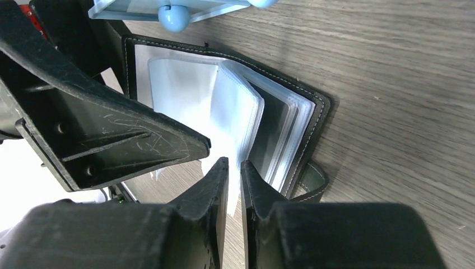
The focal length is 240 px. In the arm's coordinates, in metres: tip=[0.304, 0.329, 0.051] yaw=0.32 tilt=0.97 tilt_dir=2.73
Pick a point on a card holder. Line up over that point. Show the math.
Card holder: pixel (313, 112)
Spot straight below the gripper: (259, 153)
Offset right in the picture ≈ 0.034 m
Offset up in the picture ≈ 0.033 m
Picture right, in the arm's axes = (cos(yaw), sin(yaw)) = (cos(0.32), sin(0.32)) = (0.949, 0.315)
Picture up, in the arm's axes = (-sin(yaw), cos(yaw)) = (-0.315, 0.949)
Move = offset right × picture right + offset up × picture up = 0.034 × (0.949, 0.315) + 0.033 × (-0.315, 0.949) = (0.022, 0.042) m
Goal = tip + move = (0.304, 0.329) + (0.022, 0.042) = (0.326, 0.371) m
Length of the move = √(0.022² + 0.042²) = 0.047 m
Lined up to begin with (within 0.02 m)? 0.047 ≥ 0.02, so no
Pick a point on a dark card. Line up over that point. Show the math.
Dark card: pixel (274, 129)
Spot straight below the gripper: (259, 153)
Offset right in the picture ≈ 0.013 m
Offset up in the picture ≈ 0.020 m
Picture right, in the arm's axes = (cos(yaw), sin(yaw)) = (cos(0.32), sin(0.32)) = (0.949, 0.315)
Picture up, in the arm's axes = (-sin(yaw), cos(yaw)) = (-0.315, 0.949)
Move = offset right × picture right + offset up × picture up = 0.013 × (0.949, 0.315) + 0.020 × (-0.315, 0.949) = (0.006, 0.023) m
Goal = tip + move = (0.304, 0.329) + (0.006, 0.023) = (0.310, 0.352) m
Length of the move = √(0.006² + 0.023²) = 0.024 m
Lined up to begin with (within 0.02 m)? 0.024 ≥ 0.02, so no
